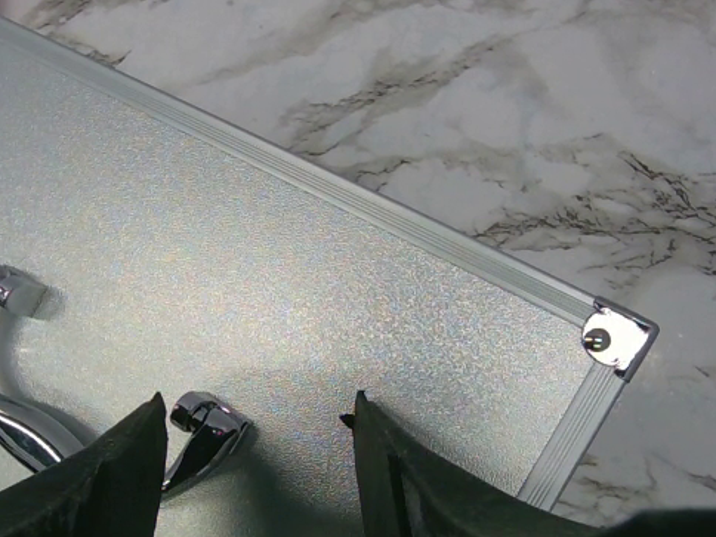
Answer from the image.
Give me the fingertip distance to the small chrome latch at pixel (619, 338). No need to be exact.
0.09 metres, roughly.

